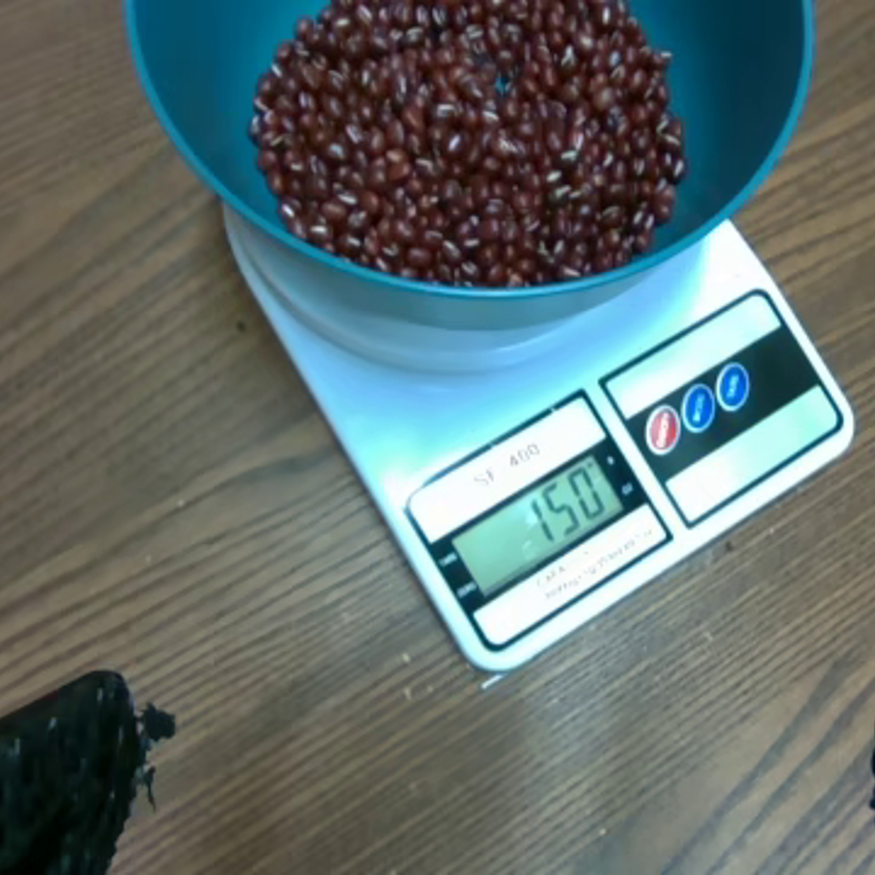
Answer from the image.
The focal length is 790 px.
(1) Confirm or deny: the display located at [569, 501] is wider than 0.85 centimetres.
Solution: Yes
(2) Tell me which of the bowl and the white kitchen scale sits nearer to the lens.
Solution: The bowl
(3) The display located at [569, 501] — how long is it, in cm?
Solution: 5.2 centimetres
